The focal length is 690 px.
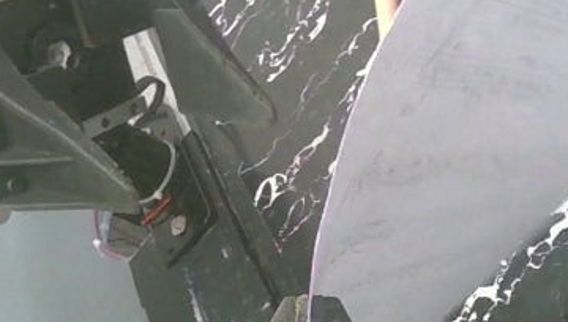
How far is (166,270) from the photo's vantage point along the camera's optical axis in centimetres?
62.0

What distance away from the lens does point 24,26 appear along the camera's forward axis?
1.135 ft

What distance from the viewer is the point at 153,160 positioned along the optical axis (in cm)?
64.2

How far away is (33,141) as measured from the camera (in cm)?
31.4

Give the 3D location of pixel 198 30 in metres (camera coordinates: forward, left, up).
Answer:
(0.369, 0.044, 0.067)

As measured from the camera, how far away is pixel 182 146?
0.673 m

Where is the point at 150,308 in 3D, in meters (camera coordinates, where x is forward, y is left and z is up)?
(0.612, 0.119, -0.133)

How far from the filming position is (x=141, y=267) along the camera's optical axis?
65.0cm

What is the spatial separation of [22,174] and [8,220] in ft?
2.144

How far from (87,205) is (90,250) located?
44.7cm

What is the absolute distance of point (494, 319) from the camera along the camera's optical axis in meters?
0.373

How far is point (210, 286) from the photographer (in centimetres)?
56.9

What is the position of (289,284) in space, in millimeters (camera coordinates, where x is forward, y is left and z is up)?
(505, -5, -93)

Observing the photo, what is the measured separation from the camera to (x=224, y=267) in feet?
1.853

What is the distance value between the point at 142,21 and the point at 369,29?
0.747 feet

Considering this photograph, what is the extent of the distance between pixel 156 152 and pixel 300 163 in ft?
0.540
